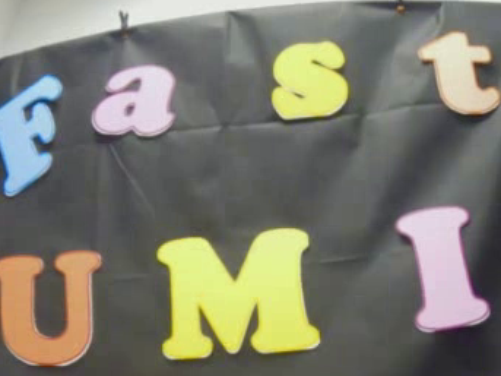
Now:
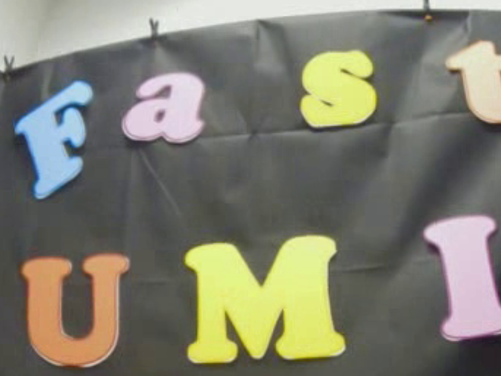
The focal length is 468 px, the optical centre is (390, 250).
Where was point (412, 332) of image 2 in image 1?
[387, 325]
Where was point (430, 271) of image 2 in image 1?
[403, 263]
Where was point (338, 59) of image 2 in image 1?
[309, 50]
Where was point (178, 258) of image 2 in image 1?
[151, 253]
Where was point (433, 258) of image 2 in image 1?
[406, 249]
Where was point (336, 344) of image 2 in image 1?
[311, 337]
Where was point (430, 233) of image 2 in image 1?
[402, 225]
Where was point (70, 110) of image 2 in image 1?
[39, 105]
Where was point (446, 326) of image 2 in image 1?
[420, 318]
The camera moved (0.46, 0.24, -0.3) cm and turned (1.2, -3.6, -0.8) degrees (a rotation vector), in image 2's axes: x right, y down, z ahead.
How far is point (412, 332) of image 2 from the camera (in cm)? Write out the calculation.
Same point in image 1: (387, 325)
Lens distortion: too large to triangulate
Depth ≈ 98.1 cm
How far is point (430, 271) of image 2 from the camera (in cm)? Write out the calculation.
Same point in image 1: (403, 263)
Lens distortion: small
With the camera's turn undone = (403, 263) rotated by (-1.2, 3.6, 0.8) degrees = (432, 273)
Shift in x = 432 - 430 = 2 px, too small to triangulate
Depth ≈ 102.0 cm
